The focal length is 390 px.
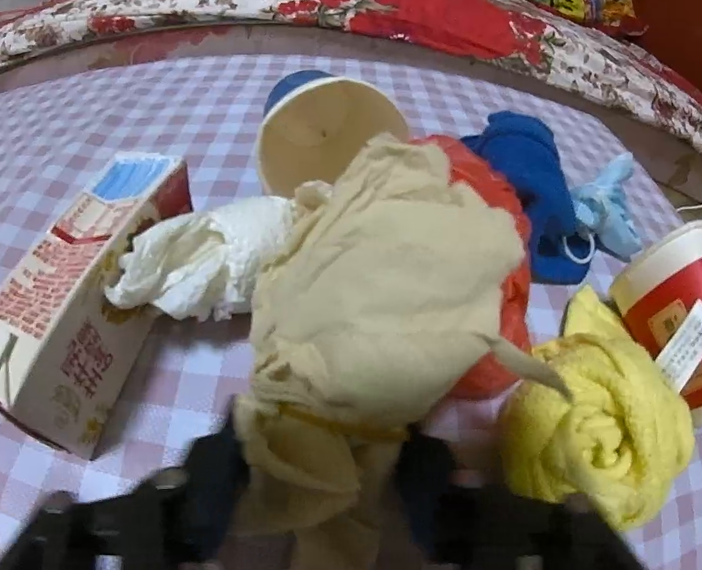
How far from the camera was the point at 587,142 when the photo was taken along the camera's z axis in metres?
0.31

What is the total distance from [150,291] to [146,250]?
0.01 meters

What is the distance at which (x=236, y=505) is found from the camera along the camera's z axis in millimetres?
81

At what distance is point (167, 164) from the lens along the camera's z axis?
0.13 metres

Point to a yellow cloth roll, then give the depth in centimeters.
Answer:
(603,427), 8.8 centimeters

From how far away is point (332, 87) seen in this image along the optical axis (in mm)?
134

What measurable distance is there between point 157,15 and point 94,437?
16.83 inches

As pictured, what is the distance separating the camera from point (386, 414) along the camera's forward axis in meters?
0.08

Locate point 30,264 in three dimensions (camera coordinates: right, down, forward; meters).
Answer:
(-0.103, -0.009, 0.092)

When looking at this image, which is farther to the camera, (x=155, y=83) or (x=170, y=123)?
(x=155, y=83)

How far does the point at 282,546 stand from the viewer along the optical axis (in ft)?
0.31

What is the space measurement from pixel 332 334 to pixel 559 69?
0.47 meters

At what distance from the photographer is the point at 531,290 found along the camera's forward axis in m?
0.17

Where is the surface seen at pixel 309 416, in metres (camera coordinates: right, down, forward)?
(-0.010, 0.032, 0.089)

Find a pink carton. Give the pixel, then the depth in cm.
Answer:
(72, 302), 8.6 cm

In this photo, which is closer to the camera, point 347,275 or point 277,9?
point 347,275

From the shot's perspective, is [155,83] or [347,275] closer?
[347,275]

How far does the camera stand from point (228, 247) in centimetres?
12.1

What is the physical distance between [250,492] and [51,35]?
1.768 feet
